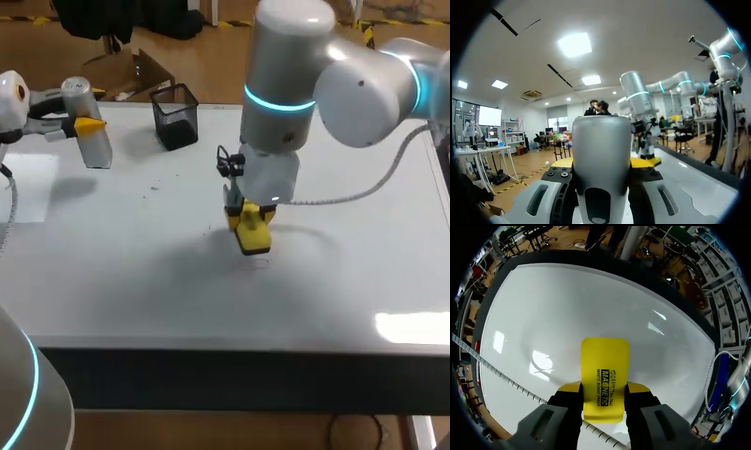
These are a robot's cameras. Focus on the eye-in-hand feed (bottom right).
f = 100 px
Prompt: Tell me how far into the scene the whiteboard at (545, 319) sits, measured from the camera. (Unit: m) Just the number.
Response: 0.157

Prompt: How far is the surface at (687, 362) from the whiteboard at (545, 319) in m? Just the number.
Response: 0.344

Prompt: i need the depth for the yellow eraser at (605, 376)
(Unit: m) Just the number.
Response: 0.088

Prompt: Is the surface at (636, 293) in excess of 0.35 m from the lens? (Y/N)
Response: N.

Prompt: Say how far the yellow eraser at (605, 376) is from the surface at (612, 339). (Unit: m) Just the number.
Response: 0.035

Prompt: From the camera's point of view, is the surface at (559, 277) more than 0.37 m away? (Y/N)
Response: N.

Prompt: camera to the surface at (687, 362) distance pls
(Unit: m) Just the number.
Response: 0.187

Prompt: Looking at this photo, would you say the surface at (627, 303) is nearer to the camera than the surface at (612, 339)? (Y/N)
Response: N.

